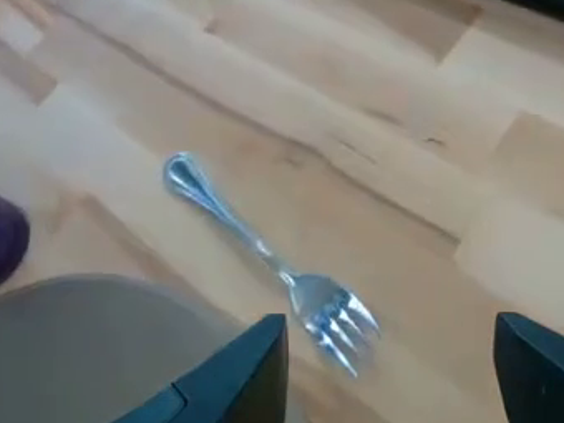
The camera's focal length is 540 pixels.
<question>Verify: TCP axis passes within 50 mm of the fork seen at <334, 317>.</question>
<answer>No</answer>
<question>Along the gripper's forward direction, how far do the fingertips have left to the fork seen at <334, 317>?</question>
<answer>141 mm</answer>
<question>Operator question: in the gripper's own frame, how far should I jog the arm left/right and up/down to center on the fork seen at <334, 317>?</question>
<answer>19 mm left, then 69 mm down</answer>
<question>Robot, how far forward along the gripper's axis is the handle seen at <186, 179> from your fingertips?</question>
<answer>223 mm</answer>
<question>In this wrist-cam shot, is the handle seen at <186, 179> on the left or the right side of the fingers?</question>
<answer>Left</answer>
